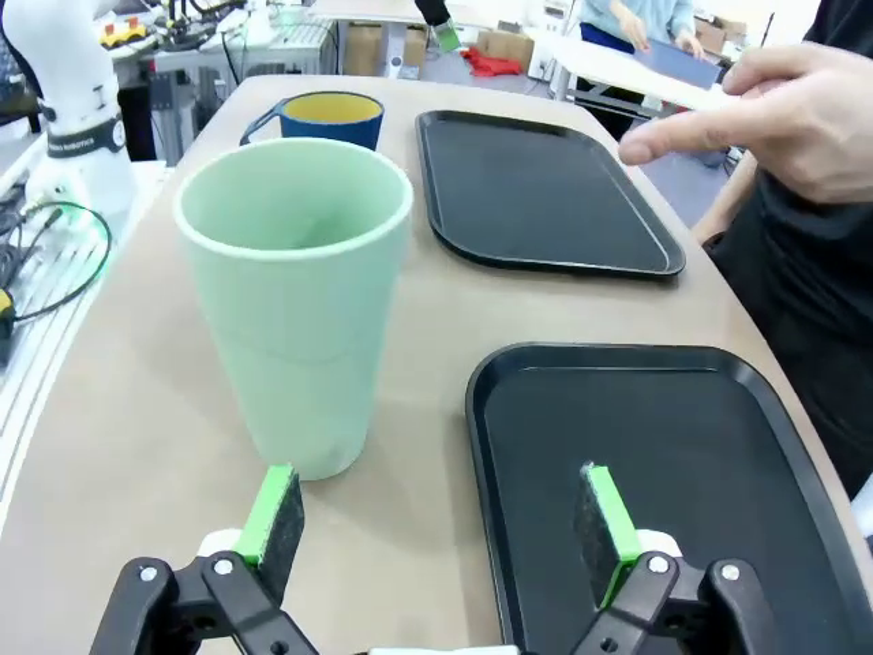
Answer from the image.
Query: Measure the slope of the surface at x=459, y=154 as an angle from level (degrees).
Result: 1
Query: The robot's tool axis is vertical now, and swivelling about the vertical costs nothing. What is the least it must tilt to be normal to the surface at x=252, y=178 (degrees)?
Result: 85
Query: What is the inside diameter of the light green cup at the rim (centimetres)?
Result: 8.4
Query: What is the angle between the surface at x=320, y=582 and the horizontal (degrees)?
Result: 0
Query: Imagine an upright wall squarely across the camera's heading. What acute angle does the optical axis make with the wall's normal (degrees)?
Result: 44
